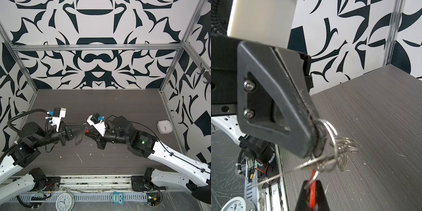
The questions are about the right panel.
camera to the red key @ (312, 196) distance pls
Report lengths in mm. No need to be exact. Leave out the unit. 74
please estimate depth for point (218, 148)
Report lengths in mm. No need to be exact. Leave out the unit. 545
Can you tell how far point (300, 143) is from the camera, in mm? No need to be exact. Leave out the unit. 66
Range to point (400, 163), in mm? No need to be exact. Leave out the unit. 405
